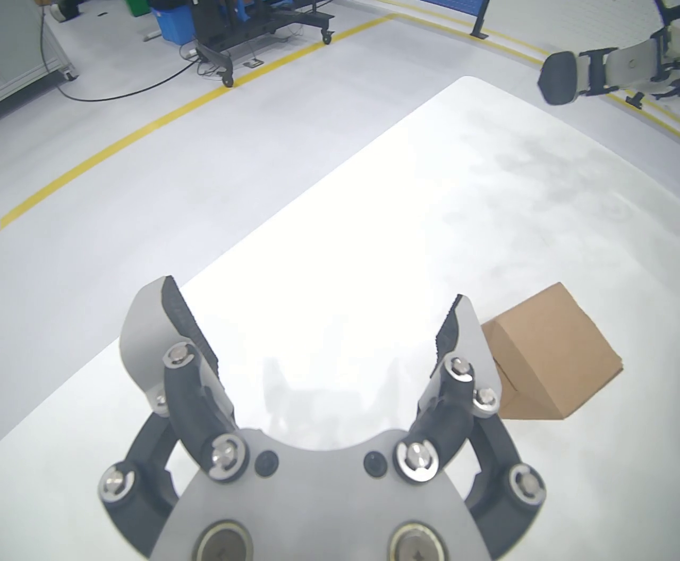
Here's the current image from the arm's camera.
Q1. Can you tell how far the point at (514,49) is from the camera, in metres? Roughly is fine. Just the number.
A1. 2.0

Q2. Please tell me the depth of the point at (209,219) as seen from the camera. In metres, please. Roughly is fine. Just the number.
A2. 1.1

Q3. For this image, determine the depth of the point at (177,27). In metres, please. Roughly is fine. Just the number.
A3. 1.9

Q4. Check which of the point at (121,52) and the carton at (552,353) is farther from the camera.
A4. point at (121,52)

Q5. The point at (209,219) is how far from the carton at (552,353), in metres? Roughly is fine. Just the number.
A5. 1.2

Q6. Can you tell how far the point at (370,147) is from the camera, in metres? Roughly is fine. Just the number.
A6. 0.4

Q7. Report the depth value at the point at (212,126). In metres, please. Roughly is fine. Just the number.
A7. 1.4

